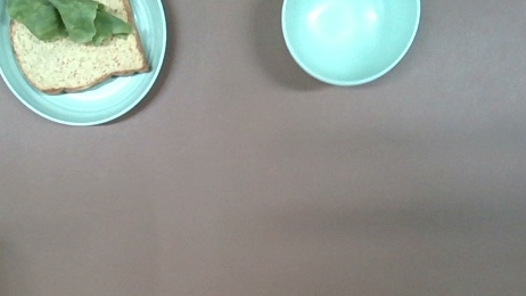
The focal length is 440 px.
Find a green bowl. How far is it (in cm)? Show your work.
Pixel: (352, 7)
Edge pixels: (282, 13), (419, 13)
Apparent span = 419 - 282 = 137 px
Physical span ~ 13.4 cm
Depth = focal length * physical span / apparent span = 440 * 13.4 / 137 = 43.0 cm
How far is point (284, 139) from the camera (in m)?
0.520
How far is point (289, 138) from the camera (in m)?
0.520
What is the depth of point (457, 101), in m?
0.500
